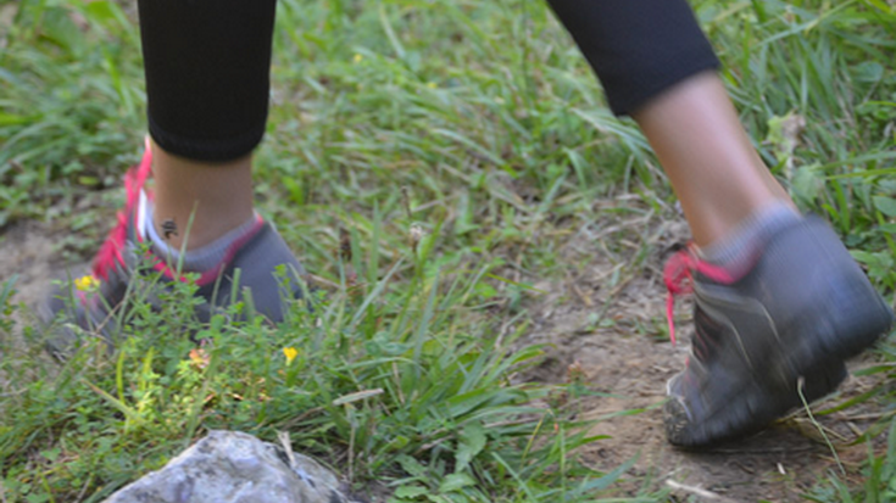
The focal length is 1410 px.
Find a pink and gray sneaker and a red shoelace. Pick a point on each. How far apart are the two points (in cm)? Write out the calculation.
Pink and gray sneaker: at (156, 272), depth ≈ 130.0 cm
Red shoelace: at (127, 212), depth ≈ 141.4 cm
Gap across the image ≈ 7.9 cm
Depth gap = 141.4 - 130.0 = 11.4 cm
Total distance = sqrt(gap across the image^2 + depth gap^2) = sqrt(7.9^2 + 11.4^2) = 13.9 cm
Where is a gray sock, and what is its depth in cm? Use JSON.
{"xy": [196, 255], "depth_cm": 133.0}
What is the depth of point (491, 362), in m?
1.29
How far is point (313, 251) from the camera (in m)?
1.62
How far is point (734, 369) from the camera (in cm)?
112.9
